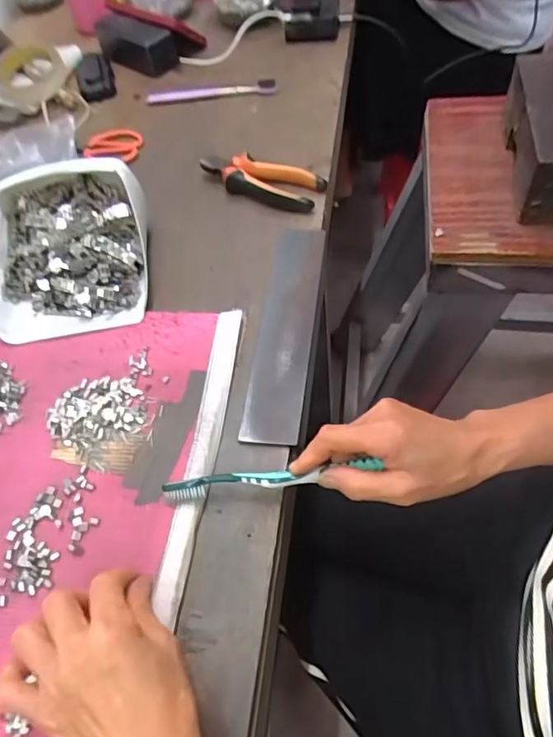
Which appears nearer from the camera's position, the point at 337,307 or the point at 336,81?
the point at 336,81

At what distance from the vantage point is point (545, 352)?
3.965 ft

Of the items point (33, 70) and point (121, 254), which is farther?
point (33, 70)

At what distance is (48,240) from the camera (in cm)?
51.1

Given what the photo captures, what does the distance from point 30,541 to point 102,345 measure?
18.4cm

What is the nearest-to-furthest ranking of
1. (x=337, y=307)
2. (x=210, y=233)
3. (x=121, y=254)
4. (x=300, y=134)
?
(x=121, y=254) < (x=210, y=233) < (x=300, y=134) < (x=337, y=307)

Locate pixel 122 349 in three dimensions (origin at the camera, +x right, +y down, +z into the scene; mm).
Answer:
(-145, -18, 490)

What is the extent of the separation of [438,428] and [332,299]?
1.21 metres

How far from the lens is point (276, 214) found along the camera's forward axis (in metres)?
0.58

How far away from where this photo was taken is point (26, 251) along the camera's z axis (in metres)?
0.52

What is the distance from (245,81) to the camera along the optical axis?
720 millimetres

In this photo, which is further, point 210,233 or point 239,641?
point 210,233

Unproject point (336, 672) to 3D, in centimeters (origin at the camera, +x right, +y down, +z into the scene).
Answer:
(6.3, 31.4, 53.8)

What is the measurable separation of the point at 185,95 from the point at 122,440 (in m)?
0.54

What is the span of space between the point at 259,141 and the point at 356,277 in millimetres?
870

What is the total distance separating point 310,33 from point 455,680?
0.84m

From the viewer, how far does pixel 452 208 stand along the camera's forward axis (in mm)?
599

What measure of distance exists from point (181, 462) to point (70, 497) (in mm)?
89

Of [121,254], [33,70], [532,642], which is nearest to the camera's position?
[532,642]

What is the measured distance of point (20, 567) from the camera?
38.2 centimetres

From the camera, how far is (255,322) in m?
0.51

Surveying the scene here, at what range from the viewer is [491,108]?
2.283ft

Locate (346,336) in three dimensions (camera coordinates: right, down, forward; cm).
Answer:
(16.8, -7.8, 124.6)
